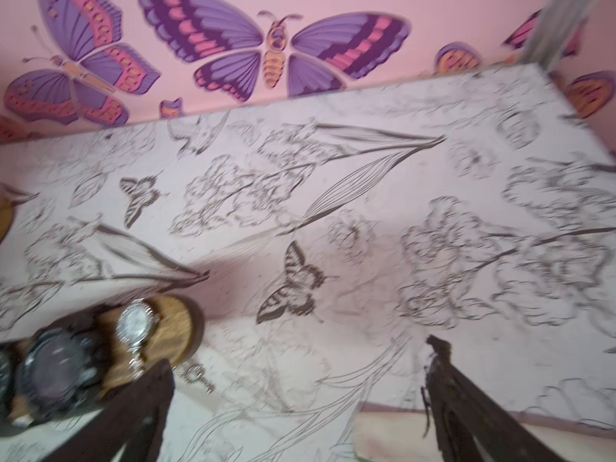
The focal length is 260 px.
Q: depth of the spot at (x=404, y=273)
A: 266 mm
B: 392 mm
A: A
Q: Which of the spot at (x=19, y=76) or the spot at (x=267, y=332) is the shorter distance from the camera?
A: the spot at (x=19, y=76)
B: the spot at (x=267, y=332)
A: B
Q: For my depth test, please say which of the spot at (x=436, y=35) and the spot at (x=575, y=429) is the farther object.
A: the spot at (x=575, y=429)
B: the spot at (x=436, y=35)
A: B
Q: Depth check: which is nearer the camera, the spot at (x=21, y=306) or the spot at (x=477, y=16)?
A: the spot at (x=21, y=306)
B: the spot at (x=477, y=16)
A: A
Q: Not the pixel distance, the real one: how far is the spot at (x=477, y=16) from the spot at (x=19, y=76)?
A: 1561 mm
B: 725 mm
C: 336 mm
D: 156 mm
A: B
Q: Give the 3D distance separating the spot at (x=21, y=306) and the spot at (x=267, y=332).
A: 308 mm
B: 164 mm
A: A
